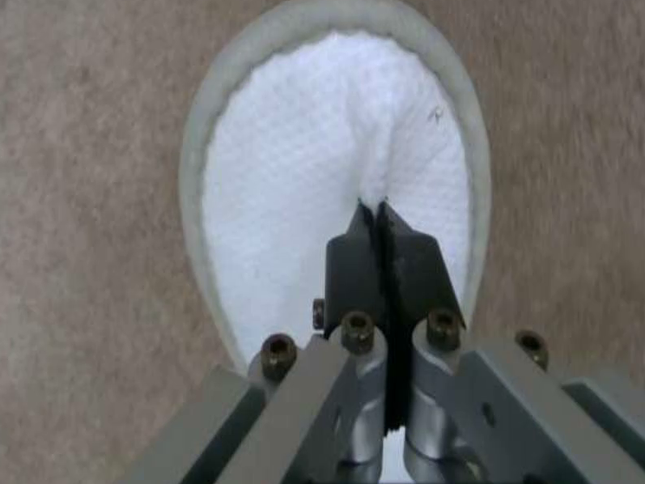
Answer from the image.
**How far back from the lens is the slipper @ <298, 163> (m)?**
0.149m

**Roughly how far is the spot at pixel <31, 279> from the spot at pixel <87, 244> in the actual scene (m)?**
0.062m

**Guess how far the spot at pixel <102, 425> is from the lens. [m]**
0.346m

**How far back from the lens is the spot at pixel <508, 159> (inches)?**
8.3in

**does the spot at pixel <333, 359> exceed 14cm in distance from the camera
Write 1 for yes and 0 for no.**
0

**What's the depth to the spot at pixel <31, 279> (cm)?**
31.7cm

